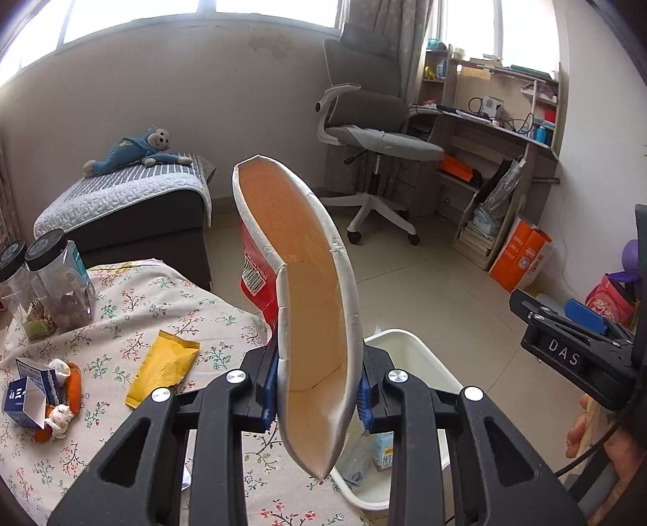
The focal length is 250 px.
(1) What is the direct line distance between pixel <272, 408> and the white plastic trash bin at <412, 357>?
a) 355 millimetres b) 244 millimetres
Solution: a
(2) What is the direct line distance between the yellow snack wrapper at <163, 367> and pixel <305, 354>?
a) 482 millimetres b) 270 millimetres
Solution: b
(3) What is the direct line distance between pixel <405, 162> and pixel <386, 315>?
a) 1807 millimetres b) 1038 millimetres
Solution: b
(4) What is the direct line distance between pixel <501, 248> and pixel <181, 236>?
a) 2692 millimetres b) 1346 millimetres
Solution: b
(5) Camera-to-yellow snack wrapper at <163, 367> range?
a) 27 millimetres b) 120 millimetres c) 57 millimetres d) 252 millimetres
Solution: d
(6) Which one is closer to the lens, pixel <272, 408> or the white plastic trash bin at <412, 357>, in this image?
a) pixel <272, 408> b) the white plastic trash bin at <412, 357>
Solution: a
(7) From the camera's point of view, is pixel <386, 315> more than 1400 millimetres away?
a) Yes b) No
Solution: b
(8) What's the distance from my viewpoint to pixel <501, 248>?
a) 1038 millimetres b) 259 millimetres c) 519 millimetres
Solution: a
